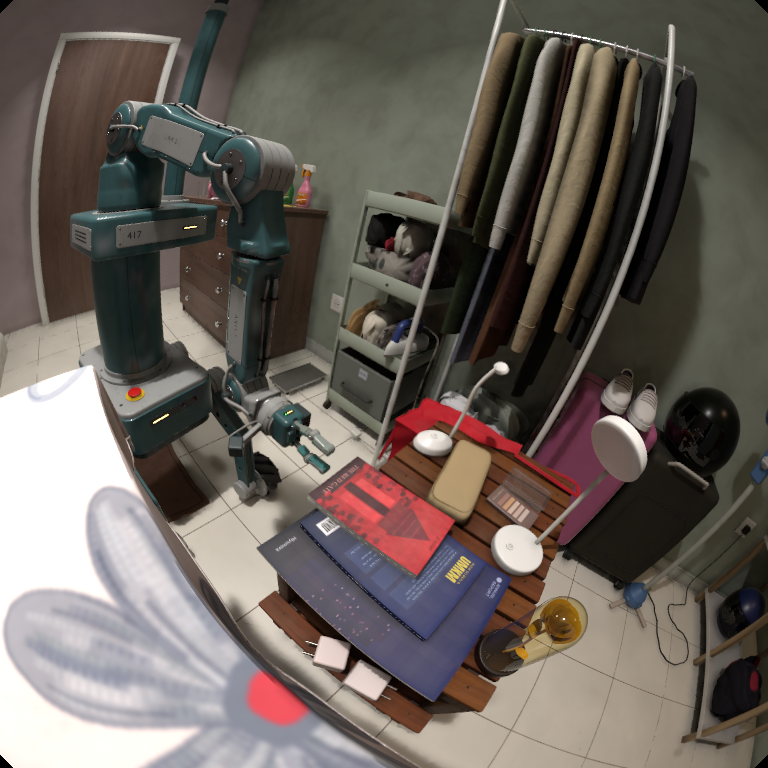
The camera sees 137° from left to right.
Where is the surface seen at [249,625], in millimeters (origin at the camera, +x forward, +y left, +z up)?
(599, 338, -606)

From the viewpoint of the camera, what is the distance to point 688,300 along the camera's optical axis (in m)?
0.677

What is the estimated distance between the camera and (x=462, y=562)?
377 mm

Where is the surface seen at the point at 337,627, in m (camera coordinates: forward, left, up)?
(0.283, 0.052, -0.270)

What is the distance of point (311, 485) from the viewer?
41.35 inches

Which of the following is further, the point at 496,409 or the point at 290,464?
the point at 290,464

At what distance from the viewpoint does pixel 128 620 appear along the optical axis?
0.292 feet

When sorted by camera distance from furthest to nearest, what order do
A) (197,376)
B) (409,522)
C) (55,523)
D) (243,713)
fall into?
(197,376), (409,522), (55,523), (243,713)

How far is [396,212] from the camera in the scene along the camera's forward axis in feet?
3.012

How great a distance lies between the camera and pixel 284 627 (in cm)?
38.5

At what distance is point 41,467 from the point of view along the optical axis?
0.128 m

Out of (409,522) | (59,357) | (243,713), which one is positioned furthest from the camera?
(59,357)

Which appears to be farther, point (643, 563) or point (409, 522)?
point (643, 563)

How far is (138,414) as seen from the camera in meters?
0.526

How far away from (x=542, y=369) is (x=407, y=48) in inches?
60.73

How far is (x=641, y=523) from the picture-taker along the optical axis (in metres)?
0.736

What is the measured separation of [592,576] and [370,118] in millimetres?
2146

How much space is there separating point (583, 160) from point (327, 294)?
137.1 centimetres

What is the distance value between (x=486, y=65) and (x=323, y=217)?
1110mm

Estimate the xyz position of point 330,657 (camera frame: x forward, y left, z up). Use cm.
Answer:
(33.0, 7.4, -38.0)

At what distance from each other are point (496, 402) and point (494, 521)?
0.616m

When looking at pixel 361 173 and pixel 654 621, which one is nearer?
pixel 654 621

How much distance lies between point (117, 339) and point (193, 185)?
7.250 feet
